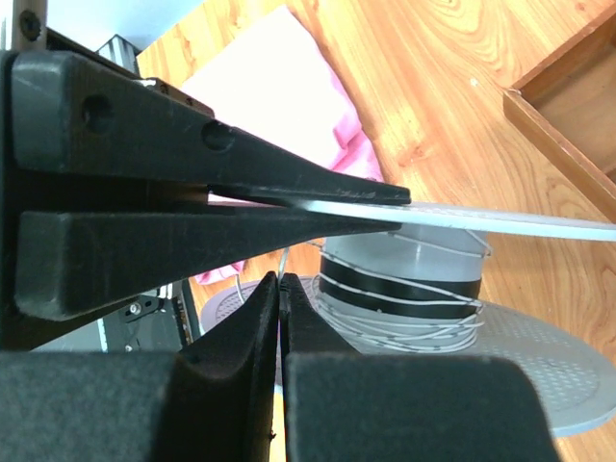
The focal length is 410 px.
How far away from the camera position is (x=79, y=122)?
0.076m

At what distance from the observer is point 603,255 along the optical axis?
0.308m

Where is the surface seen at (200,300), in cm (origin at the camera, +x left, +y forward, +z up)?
(12.2, 46.8, -7.9)

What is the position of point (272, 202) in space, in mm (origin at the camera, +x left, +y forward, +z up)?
(11, 123, 8)

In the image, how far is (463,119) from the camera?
365 millimetres

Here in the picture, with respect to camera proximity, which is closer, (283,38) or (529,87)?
(529,87)

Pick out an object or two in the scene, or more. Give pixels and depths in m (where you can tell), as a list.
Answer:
- white cable (405, 327)
- spool core (400, 269): 0.175 m

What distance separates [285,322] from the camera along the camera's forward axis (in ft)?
0.321

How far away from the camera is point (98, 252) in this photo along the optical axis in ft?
0.274

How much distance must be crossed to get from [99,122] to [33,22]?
0.089ft

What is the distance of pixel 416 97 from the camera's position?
0.387 meters

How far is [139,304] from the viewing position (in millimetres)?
501

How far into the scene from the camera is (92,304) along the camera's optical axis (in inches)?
3.30

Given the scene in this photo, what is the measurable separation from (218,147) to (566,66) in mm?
318

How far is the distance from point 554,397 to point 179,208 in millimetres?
145

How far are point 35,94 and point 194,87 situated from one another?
440 mm

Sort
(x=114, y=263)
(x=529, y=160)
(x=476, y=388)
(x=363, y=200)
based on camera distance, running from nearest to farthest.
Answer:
(x=476, y=388) < (x=114, y=263) < (x=363, y=200) < (x=529, y=160)

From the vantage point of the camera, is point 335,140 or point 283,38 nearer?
point 335,140
